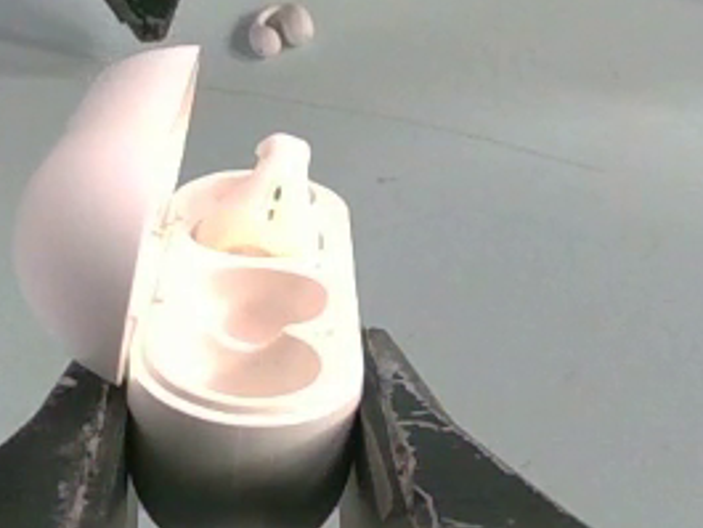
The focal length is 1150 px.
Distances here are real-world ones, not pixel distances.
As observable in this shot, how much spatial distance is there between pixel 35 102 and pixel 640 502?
28.5 cm

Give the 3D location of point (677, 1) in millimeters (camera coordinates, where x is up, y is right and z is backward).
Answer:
(121, 149, -532)

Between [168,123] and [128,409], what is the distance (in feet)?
0.102

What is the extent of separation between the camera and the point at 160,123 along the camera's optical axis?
121 millimetres

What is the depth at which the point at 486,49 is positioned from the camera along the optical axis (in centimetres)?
50.7

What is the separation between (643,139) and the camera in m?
0.497

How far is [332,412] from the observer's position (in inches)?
4.36

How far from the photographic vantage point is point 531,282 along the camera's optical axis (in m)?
0.462

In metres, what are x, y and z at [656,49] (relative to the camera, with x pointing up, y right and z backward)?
(0.097, 0.136, -0.518)

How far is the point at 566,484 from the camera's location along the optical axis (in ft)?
1.405

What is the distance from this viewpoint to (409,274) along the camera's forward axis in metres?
0.456

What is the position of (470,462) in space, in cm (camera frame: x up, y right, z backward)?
(-1.7, 1.0, -10.1)

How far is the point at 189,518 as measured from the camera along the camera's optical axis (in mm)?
114

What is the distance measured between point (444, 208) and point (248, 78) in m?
0.101

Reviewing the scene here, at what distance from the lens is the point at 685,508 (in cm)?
43.1

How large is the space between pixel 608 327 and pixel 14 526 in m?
0.395
